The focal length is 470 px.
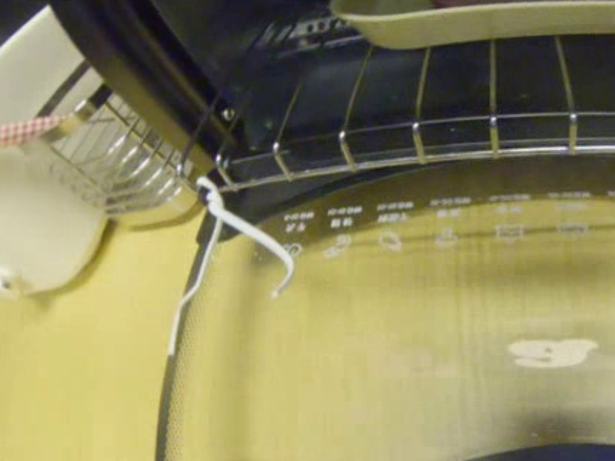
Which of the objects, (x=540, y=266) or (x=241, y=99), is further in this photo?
(x=241, y=99)

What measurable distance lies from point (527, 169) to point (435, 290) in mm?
79

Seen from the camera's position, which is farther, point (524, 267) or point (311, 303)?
point (311, 303)

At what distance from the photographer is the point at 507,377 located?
146 mm

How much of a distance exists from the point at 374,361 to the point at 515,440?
6.6cm

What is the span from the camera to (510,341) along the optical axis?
0.501 ft

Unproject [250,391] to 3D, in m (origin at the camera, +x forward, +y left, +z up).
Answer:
(0.198, 0.031, -0.079)

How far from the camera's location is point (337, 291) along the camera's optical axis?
0.659 ft

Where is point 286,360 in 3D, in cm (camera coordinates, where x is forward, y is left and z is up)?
(19.6, 1.2, -6.3)

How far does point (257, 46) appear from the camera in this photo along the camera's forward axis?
0.216 m

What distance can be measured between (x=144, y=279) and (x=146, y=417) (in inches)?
3.69

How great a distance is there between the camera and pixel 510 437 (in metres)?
0.134

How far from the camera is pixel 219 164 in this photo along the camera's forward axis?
197 mm

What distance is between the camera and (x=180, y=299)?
10.03 inches

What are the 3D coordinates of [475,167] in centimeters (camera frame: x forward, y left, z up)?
(20.5, -7.7, 3.5)

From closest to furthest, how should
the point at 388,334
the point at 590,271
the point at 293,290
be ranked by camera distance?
the point at 590,271 → the point at 388,334 → the point at 293,290

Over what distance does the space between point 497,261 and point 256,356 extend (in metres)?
0.119

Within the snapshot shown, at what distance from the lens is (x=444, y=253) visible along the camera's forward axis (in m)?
0.186

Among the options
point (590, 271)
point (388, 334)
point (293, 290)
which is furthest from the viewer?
point (293, 290)

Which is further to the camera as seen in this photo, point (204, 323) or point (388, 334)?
point (204, 323)

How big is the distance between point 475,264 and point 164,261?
0.191 metres

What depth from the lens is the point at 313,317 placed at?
0.200m

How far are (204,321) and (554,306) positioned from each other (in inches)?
6.70
